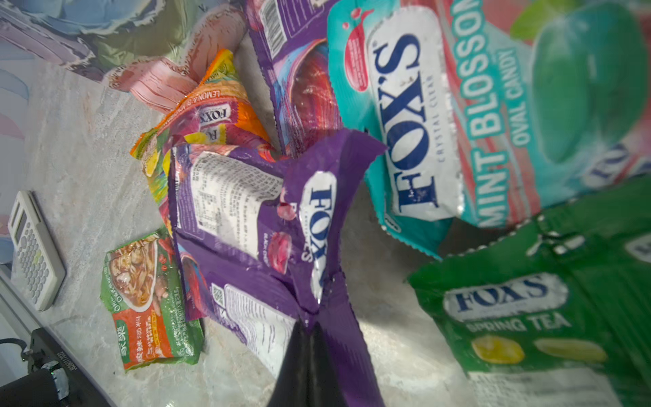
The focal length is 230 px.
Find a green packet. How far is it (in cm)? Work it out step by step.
Pixel: (141, 294)
Edges: (127, 244), (167, 362)
Apparent span = √((167 − 127)² + (362 − 244)²) = 125 px
Real span ≈ 12.2 cm
Distance = focal length × real span ÷ apparent span = 230 × 12.2 ÷ 125 = 22.4 cm
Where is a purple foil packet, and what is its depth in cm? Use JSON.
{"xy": [258, 214], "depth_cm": 10.4}
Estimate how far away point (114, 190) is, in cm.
27.4
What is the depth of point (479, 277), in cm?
10.3
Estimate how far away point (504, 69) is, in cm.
8.7
